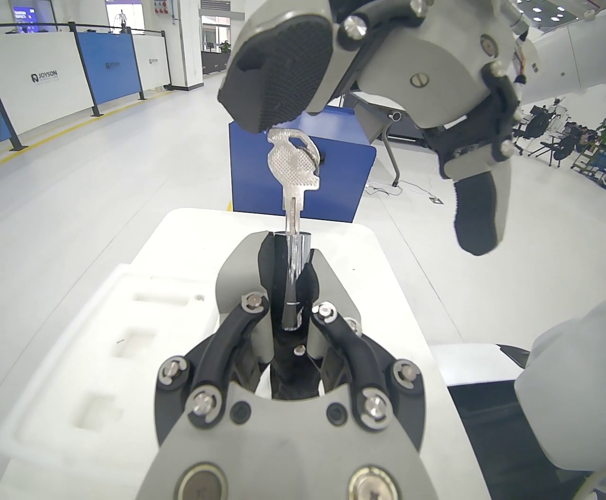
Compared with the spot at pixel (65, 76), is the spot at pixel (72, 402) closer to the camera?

Yes.

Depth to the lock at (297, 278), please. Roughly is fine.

0.11 m.

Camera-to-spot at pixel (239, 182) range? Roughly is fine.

0.69 m.

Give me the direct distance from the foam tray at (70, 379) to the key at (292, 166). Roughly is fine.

0.39 m.

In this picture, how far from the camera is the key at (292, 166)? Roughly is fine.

0.12 m.

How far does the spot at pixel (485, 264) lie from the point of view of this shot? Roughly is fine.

1.65 m.

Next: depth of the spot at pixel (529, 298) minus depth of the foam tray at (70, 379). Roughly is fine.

1.16 m.

